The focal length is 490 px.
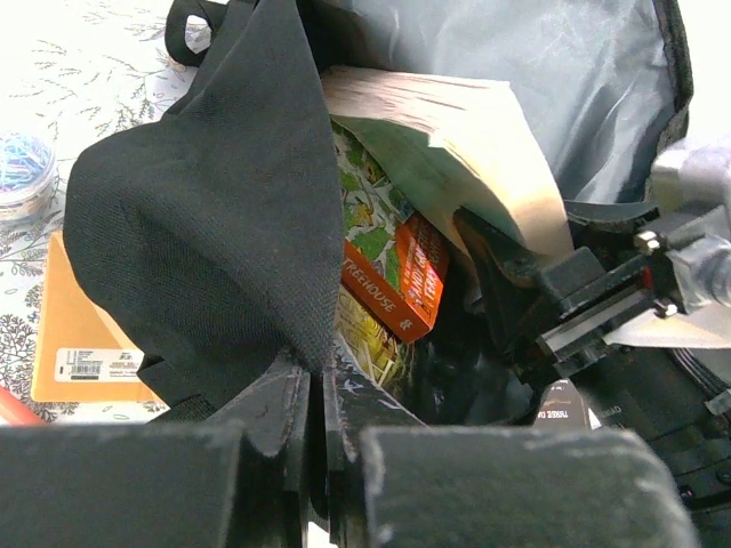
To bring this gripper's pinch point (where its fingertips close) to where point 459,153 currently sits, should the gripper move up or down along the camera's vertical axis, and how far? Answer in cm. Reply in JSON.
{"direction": "up", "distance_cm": 7.1}

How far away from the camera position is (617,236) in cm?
19.3

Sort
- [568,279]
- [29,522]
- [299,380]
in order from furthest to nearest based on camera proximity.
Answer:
1. [568,279]
2. [299,380]
3. [29,522]

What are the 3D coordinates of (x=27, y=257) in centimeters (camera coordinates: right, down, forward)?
(-20.7, -1.0, 28.3)

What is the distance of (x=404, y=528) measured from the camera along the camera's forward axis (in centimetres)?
3.0

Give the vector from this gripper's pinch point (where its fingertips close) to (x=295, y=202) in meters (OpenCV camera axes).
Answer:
(-0.006, -0.041, -0.007)

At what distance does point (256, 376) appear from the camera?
146mm

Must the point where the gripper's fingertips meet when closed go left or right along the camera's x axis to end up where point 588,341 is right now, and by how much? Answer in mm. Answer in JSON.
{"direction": "right", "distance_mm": 92}

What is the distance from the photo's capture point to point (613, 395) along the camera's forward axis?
0.651 ft

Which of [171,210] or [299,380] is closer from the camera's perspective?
[299,380]

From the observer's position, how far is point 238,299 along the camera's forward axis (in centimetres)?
13.8

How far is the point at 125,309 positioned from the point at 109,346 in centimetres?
14.7

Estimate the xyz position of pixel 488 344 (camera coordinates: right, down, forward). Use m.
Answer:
(0.079, 0.046, 0.326)

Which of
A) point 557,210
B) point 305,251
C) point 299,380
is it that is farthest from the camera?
point 557,210

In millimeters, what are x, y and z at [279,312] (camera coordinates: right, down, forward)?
(-21, 9, 115)

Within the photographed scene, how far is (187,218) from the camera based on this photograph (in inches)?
5.33

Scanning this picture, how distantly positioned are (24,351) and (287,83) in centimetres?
22.9

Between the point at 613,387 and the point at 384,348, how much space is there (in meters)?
0.14

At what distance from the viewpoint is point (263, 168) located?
155 mm

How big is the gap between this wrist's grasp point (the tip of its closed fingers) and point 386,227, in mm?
163

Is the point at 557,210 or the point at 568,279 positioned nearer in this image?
the point at 568,279

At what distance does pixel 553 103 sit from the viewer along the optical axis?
30.8 cm

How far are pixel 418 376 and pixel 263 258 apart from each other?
228 millimetres

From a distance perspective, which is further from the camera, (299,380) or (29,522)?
(299,380)

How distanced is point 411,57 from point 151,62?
21.6cm

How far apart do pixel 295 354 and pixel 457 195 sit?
161mm

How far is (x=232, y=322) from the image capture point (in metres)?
0.14
